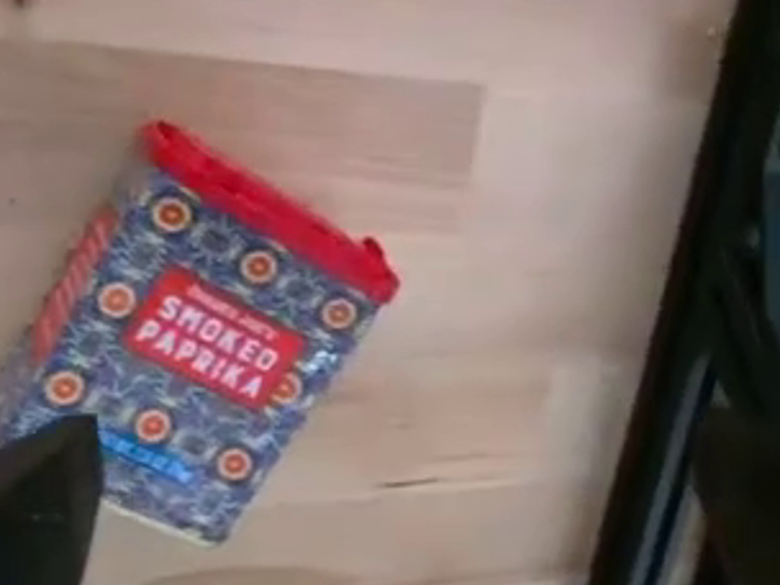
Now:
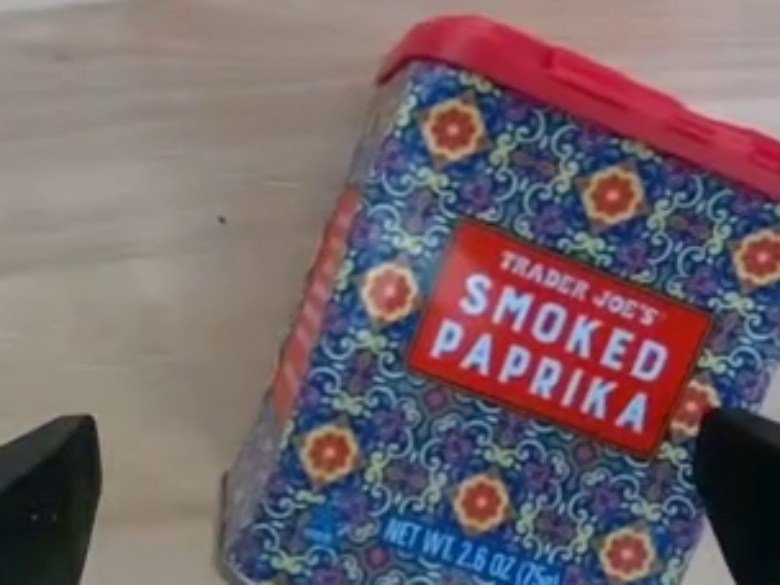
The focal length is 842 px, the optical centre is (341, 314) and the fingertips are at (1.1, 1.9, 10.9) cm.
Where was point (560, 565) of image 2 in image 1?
[194, 466]
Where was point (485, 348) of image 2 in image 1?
[170, 339]
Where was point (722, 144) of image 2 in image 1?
[325, 252]
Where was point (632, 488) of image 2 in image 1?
[244, 428]
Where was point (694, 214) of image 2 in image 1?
[303, 284]
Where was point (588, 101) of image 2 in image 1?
[254, 216]
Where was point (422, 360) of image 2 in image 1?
[131, 341]
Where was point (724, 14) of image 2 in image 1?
[384, 124]
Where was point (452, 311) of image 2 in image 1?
[154, 315]
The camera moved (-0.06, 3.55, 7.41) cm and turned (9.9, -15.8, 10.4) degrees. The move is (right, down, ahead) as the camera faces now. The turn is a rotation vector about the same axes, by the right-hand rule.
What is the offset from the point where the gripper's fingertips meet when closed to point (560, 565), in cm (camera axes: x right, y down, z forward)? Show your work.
Match in image 1: (194, 466)
Lens distortion: small
With the camera's turn undone = (194, 466) rotated by (-9.9, 15.8, -10.4) degrees = (471, 626)
Shift in x = 471 - 560 = -89 px
Pixels from centre = 471 - 341 = 130 px
Depth = (focal length × move right - pixels from centre × move ahead) / shift = (842 × (-0.06) - 130 × 7.41) / (-89) = (-50.52 - 963.3) / (-89) = -1013.82 / (-89) = 11.4 cm
Right of the camera = (x - centre x) × depth / focal length = (560 - 341) × 11.4 / 842 = 3.0 cm
Down from the camera = (y - centre y) × depth / focal length = (565 - 314) × 11.4 / 842 = 3.4 cm
Offset = (right, down, depth) - fingertips = (3.0, 3.4, 11.4) - (1.1, 1.9, 10.9) = (1.9, 1.5, 0.5) cm
Between the fingers? maybe
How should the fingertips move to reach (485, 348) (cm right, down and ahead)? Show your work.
Match in image 1: (170, 339)
Lens distortion: small
With the camera's turn undone = (170, 339) rotated by (-9.9, 15.8, -10.4) degrees = (424, 495)
Shift in y = 495 - 348 = 147 px
Pixels from centre = 495 - 314 = 181 px
Depth = (focal length × move down - pixels from centre × move ahead) / shift = (842 × 3.55 - 181 × 7.41) / 147 = (2989.1 - 1341.21) / 147 = 1647.89 / 147 = 11.2 cm
Right of the camera = (x - centre x) × depth / focal length = (485 - 341) × 11.2 / 842 = 1.9 cm
Down from the camera = (y - centre y) × depth / focal length = (348 - 314) × 11.2 / 842 = 0.5 cm
Offset = (right, down, depth) - fingertips = (1.9, 0.5, 11.2) - (1.1, 1.9, 10.9) = (0.8, -1.4, 0.3) cm
Between the fingers? maybe
